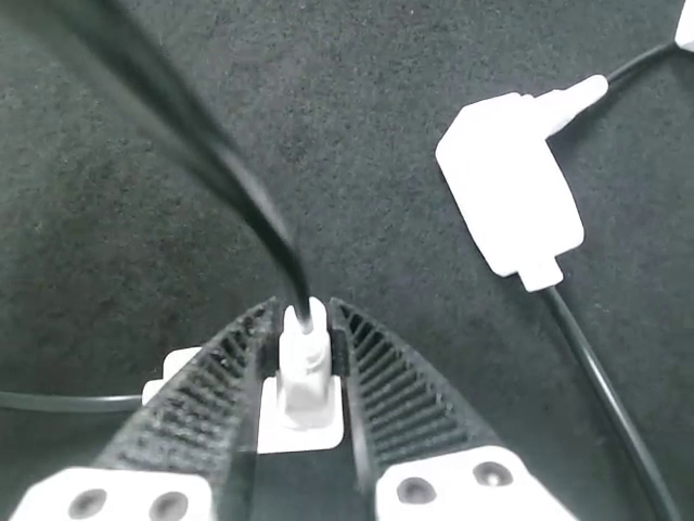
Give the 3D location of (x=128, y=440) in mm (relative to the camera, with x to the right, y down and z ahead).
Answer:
(-36, 31, 83)

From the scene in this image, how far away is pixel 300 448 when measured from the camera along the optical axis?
131mm

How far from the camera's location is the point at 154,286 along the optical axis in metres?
0.160

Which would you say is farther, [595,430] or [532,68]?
[532,68]

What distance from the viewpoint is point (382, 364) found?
10.5cm

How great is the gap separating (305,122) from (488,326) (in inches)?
3.63

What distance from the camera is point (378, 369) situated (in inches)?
4.10

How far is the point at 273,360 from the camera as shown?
11.6 centimetres

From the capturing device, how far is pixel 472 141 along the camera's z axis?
14.4cm

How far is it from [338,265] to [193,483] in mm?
95

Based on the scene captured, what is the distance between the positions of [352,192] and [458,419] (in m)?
0.093

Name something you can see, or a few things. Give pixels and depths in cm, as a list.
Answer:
- small white plug [300,375]: 11.7 cm

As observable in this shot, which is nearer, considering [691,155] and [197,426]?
[197,426]

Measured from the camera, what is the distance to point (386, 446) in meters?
0.083

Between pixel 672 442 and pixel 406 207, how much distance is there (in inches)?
4.10

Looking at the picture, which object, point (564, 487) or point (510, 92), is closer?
point (564, 487)

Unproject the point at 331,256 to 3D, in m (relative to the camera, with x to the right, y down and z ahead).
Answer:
(-0.003, 0.001, 0.160)

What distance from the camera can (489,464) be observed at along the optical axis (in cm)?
7.8
